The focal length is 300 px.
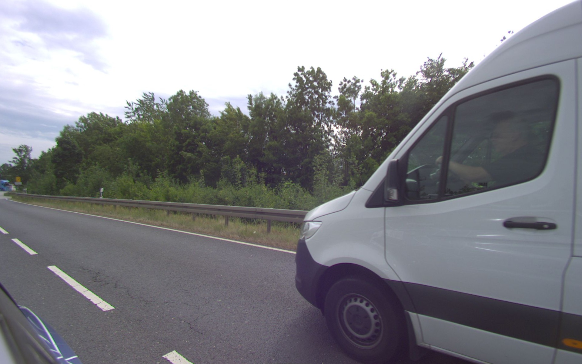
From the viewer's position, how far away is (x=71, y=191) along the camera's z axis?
2647 cm

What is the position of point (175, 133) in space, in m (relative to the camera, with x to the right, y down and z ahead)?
(-10.02, -4.14, 27.18)

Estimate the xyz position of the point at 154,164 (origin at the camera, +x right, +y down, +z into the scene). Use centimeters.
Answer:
(-1327, -158, 3031)

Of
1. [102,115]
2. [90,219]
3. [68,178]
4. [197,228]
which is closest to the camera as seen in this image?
[197,228]

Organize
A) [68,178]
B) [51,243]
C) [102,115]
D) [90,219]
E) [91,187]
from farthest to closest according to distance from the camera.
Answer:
[102,115]
[68,178]
[91,187]
[90,219]
[51,243]

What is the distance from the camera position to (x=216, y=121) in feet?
95.2

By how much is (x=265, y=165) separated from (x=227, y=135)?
4.06 m

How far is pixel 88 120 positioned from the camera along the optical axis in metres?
43.4

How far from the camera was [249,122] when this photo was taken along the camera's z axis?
83.5 ft

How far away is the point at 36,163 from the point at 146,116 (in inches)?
2521

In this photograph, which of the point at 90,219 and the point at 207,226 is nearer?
the point at 207,226

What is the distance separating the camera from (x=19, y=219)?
1440 cm

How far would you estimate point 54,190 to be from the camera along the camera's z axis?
31183 mm

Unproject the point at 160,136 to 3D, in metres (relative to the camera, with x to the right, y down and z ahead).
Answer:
(-13.06, -4.43, 31.28)

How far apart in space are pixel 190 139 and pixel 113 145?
1604 cm

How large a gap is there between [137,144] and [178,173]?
761 cm

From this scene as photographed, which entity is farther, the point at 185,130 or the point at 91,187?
the point at 185,130

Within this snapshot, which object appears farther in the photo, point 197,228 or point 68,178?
point 68,178

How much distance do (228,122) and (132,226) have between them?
17.4 m

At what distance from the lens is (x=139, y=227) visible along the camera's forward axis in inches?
420

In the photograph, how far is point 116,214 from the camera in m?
14.6

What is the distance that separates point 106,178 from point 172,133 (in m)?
7.58

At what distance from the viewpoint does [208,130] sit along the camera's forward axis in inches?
1043
